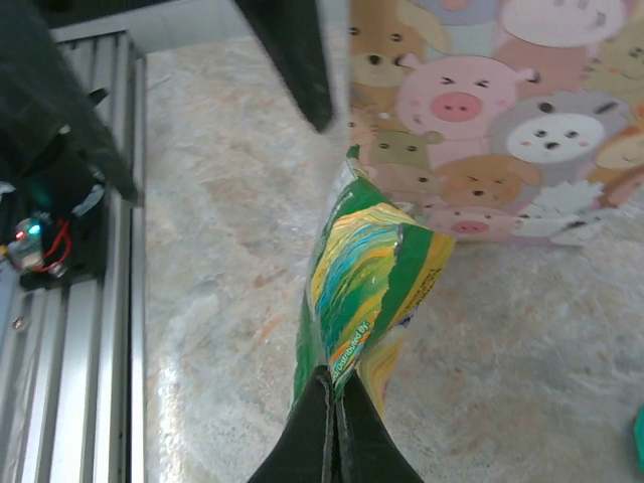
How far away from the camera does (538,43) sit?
177 millimetres

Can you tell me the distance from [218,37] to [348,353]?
2.100ft

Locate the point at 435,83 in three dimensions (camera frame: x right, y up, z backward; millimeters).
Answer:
(57, 82, -203)

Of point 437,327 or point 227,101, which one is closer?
point 437,327

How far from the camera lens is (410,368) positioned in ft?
0.96

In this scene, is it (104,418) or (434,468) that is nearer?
(434,468)

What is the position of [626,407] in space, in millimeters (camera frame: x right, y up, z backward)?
(208, -114, -270)

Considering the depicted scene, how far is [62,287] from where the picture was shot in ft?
1.12

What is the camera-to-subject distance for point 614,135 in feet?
0.73

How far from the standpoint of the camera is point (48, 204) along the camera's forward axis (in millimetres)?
352

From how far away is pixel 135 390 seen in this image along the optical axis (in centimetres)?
29.1

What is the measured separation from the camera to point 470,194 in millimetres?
276

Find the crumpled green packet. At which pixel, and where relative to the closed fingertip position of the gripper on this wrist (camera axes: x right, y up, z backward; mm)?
(371, 270), offset (8, 28, 7)

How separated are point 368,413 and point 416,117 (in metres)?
0.19

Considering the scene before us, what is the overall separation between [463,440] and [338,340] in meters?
0.23

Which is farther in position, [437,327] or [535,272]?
[535,272]

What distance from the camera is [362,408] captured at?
2.77 inches

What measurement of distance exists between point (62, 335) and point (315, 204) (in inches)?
9.51
